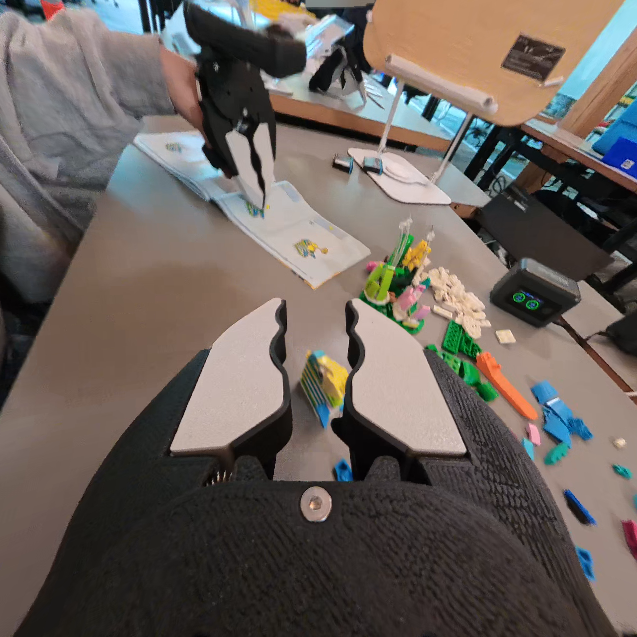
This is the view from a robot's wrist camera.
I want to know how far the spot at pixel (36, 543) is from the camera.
approx. 133 millimetres
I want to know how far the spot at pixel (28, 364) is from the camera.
approx. 181 millimetres
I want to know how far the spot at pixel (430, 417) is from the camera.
approx. 70 millimetres
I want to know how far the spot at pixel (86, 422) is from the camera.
approx. 169 millimetres
